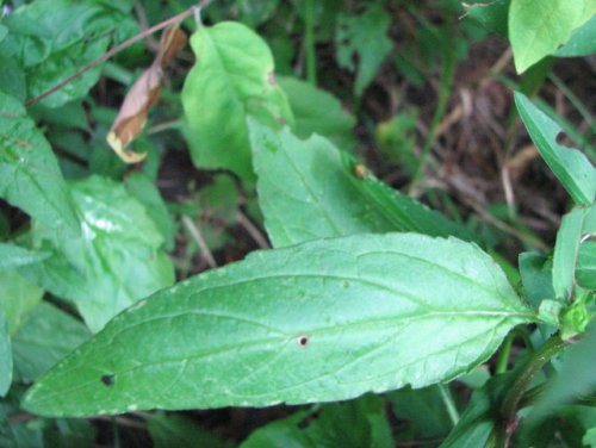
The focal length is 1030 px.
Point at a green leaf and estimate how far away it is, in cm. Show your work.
Location: (296, 330)
Opposite edges: (28, 394), (510, 287)
Size in pixels = sqrt((510 - 28)^2 + (394 - 287)^2) = 494 px
Physical size ≈ 7.4 cm
Distance = focal length * physical size / size in pixels = 1030 * 7.4 / 494 = 15.4 cm
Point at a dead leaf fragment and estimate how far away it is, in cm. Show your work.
Location: (143, 97)
Opposite edges: (117, 153), (177, 25)
Size in pixels = sqrt((177 - 117)^2 + (153 - 25)^2) = 141 px
Physical size ≈ 2.7 cm
Distance = focal length * physical size / size in pixels = 1030 * 2.7 / 141 = 19.7 cm
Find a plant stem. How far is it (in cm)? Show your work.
Location: (438, 114)
Opposite edges: (410, 193), (452, 49)
Size in pixels = sqrt((452 - 410)^2 + (193 - 49)^2) = 150 px
Physical size ≈ 3.8 cm
Distance = focal length * physical size / size in pixels = 1030 * 3.8 / 150 = 26.1 cm
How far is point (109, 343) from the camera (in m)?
0.157
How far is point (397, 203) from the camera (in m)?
0.182
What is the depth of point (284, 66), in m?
0.254
